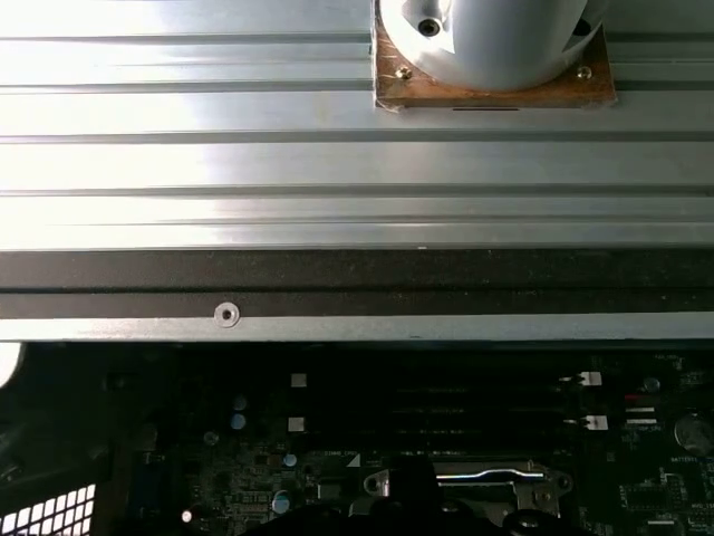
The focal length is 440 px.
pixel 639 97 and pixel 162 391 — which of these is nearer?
pixel 162 391

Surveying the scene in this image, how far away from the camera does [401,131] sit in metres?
0.290

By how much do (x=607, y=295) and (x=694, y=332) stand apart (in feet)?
0.060

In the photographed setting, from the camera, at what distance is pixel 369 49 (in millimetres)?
307

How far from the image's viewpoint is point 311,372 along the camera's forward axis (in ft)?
0.755

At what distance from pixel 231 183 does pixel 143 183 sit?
0.057 metres

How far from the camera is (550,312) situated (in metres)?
0.088

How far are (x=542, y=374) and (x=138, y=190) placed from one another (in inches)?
10.43

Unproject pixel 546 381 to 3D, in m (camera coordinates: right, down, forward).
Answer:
(0.098, 0.056, 0.227)

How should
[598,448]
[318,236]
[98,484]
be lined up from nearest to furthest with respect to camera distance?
[98,484] < [598,448] < [318,236]

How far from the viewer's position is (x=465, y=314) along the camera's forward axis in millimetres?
88

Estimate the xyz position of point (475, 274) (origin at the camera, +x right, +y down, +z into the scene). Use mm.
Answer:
(24, 0, 88)

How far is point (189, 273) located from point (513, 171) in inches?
9.63

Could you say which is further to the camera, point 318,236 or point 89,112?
point 89,112

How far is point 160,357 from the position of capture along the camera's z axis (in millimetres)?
180

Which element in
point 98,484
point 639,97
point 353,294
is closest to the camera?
point 353,294

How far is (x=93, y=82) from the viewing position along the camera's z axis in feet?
0.994

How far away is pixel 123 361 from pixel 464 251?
0.125 metres

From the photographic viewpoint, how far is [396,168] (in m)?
0.284

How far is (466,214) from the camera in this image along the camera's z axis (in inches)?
10.86

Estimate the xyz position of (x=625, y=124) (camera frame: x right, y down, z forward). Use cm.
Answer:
(17.8, -9.9, 29.0)

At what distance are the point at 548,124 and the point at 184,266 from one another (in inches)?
10.86

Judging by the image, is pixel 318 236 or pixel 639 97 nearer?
pixel 318 236
